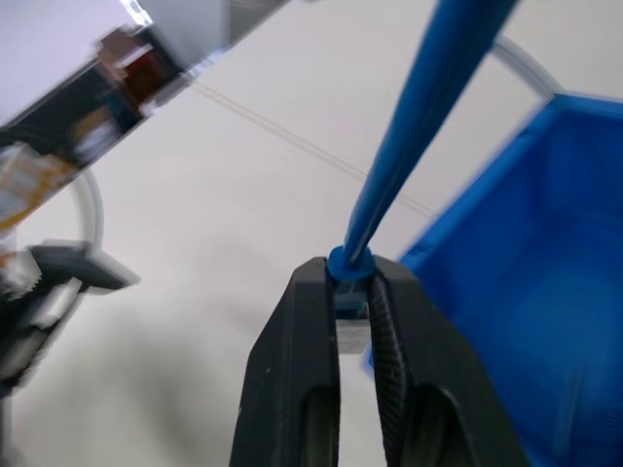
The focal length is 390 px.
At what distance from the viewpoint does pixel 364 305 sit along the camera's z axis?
0.094 m

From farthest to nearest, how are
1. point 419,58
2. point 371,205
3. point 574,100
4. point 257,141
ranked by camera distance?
point 257,141 → point 574,100 → point 371,205 → point 419,58

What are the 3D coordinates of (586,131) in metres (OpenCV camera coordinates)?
(0.157, -0.057, 0.213)

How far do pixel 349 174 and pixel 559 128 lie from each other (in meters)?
0.188

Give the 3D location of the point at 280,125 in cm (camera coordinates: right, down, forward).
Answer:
(-3.2, -13.3, 47.8)

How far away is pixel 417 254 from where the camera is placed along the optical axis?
19.3cm

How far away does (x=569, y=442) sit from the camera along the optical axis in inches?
7.28

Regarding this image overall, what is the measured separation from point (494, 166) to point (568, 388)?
0.403 feet

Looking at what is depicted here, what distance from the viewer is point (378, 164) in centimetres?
6.1

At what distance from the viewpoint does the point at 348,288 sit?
0.287 ft

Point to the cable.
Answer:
(429, 126)

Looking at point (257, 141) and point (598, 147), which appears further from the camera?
point (257, 141)

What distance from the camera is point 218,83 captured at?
0.646 metres

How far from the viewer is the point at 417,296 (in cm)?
7.5

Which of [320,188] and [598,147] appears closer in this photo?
[598,147]

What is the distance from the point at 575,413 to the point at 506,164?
0.431 ft

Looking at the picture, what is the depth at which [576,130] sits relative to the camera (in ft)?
0.708

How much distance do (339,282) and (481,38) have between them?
0.057 m
